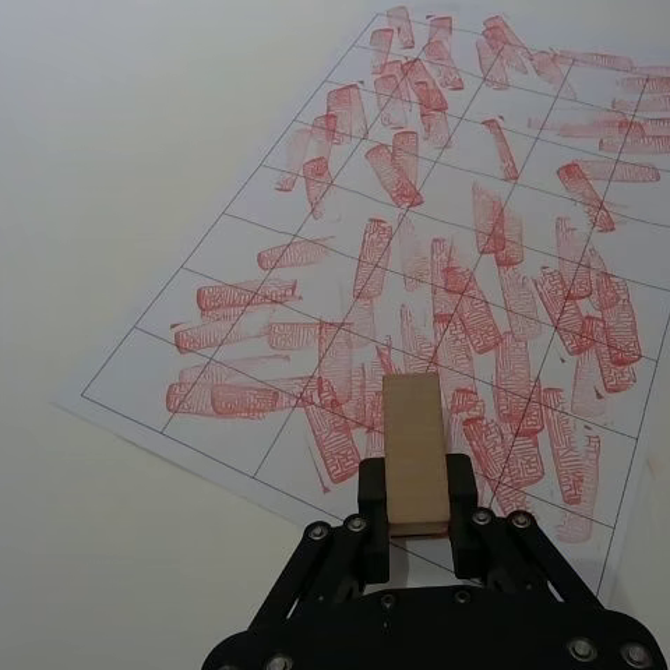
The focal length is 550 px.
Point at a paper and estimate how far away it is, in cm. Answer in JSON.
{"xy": [473, 210], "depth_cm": 22.2}
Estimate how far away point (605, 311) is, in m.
0.200
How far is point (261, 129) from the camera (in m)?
0.248
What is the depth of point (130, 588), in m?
0.166
